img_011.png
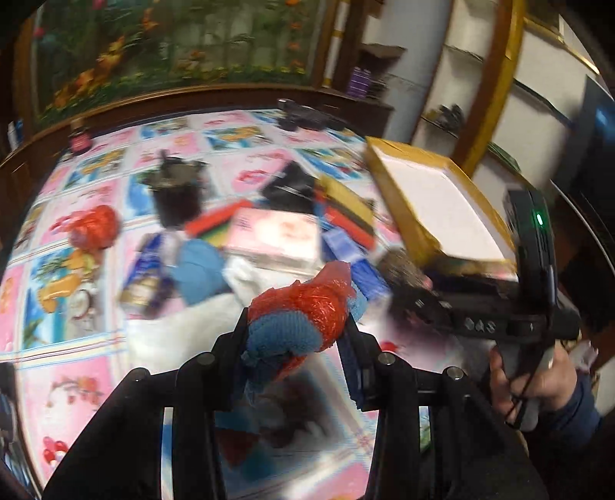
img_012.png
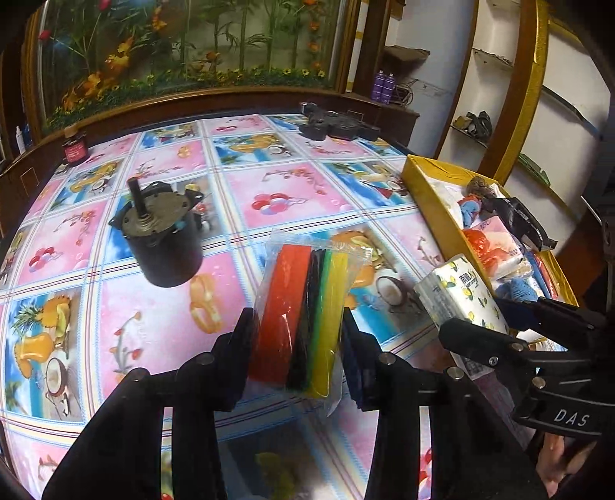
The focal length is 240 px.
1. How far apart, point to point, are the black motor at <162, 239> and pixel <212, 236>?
The distance is about 7.7 centimetres.
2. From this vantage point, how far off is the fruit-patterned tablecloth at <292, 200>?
Roughly 26.8 centimetres from the viewpoint.
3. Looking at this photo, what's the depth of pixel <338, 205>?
Maybe 27.2 centimetres.
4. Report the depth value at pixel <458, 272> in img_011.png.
I'd estimate 23.0 centimetres.
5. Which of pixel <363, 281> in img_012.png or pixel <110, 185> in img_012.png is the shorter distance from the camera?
Pixel <363, 281> in img_012.png, by the look of it.
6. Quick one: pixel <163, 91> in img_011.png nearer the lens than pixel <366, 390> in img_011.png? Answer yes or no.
no
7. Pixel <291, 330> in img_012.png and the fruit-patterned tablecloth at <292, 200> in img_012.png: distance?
About 18.6 centimetres apart.
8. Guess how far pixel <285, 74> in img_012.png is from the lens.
Its depth is about 106.6 centimetres.
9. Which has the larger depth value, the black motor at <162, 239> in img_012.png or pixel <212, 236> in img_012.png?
I think pixel <212, 236> in img_012.png.
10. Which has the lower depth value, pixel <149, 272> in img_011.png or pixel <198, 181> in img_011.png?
It looks like pixel <149, 272> in img_011.png is nearer.
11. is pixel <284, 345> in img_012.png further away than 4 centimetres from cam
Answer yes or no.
yes
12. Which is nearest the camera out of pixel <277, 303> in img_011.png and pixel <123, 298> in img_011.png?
Pixel <277, 303> in img_011.png is nearer the lens.
